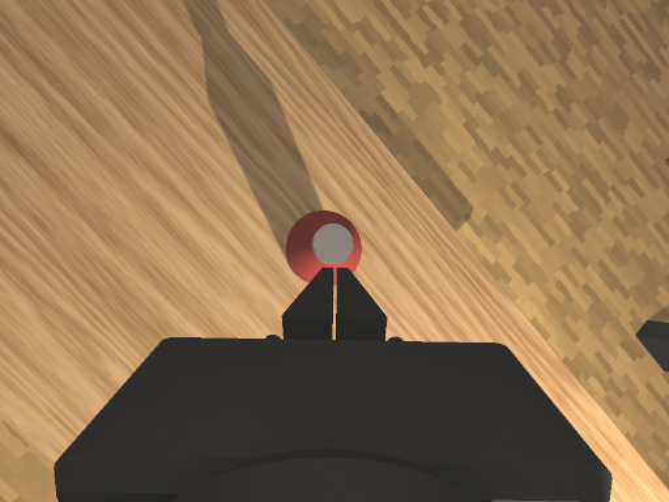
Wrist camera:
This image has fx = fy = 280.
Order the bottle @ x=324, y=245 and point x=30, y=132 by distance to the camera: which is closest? The bottle @ x=324, y=245.
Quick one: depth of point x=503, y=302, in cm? 40.3 cm, roughly.
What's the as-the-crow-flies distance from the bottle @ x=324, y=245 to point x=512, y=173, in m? Looks like 1.571 m.
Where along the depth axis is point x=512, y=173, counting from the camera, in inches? Close to 55.6 in.
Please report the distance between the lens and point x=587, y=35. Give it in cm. It's roughly 155.1 cm from the lens.
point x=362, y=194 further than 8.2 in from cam yep
